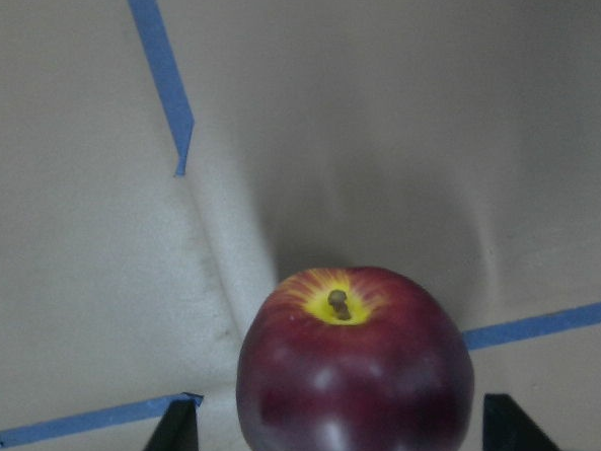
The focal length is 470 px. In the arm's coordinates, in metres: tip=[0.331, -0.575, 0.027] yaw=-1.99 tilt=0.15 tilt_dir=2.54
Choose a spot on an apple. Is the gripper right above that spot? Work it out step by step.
Apple: pixel (355, 371)
Spot straight below the gripper: (337, 408)
Error right in the picture ~ 0.005 m
Error up in the picture ~ 0.023 m
Picture right, in the arm's axes = (cos(yaw), sin(yaw)) = (cos(-1.99), sin(-1.99)) = (-0.407, -0.913)
Picture up, in the arm's axes = (-sin(yaw), cos(yaw)) = (0.913, -0.407)
Move = error right * picture right + error up * picture up = 0.005 * (-0.407, -0.913) + 0.023 * (0.913, -0.407) = (0.019, -0.014) m
New position = tip + move = (0.331, -0.575) + (0.019, -0.014) = (0.350, -0.589) m
Length of the move = sqrt(0.019**2 + (-0.014)**2) = 0.024 m
Lined up (within 0.02 m)? 0.024 >= 0.02, so no
